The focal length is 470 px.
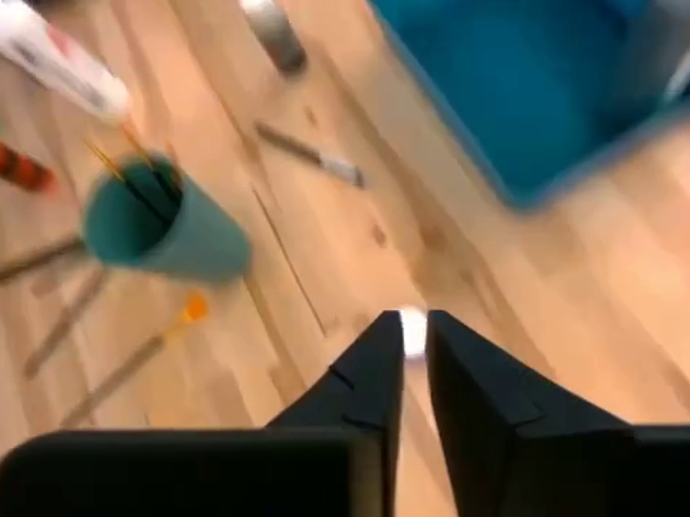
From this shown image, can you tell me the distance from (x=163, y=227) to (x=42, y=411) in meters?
0.223

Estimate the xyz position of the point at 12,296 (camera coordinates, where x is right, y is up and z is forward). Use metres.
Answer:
(-0.343, -0.039, 0.507)

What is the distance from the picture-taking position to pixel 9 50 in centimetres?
43.1

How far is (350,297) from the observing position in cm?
40.1

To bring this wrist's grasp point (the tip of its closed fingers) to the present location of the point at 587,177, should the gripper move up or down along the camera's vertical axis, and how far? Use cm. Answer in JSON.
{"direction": "up", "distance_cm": 8.4}

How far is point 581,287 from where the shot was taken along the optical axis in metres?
0.349

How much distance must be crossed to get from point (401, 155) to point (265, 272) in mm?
162

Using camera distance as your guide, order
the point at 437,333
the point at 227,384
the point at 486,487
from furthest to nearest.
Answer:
the point at 227,384 → the point at 437,333 → the point at 486,487

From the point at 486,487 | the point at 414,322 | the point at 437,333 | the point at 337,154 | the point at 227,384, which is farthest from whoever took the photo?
the point at 337,154

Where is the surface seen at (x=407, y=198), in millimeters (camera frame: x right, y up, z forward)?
(55, 52, 411)

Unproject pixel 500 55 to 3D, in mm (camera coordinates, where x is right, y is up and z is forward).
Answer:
(144, 188, 422)

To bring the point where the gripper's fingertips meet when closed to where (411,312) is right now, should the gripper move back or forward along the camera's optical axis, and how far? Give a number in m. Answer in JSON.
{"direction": "forward", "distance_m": 0.273}

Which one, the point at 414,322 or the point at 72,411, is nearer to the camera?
the point at 414,322

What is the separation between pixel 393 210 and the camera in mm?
411

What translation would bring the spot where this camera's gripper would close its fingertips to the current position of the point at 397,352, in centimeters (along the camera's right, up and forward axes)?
(-0.9, 0.1, -2.5)

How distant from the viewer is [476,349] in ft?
0.269

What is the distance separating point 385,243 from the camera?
405mm

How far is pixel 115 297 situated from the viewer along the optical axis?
46.9 cm

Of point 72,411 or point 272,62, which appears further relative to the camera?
point 272,62

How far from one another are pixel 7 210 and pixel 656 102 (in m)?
0.641

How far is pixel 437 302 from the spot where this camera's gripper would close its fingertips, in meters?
0.277

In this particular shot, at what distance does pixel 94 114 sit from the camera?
0.534 m

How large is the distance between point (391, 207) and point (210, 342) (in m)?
0.201

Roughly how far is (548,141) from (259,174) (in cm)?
26.6

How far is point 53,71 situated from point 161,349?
0.282m

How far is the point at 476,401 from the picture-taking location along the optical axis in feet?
0.226
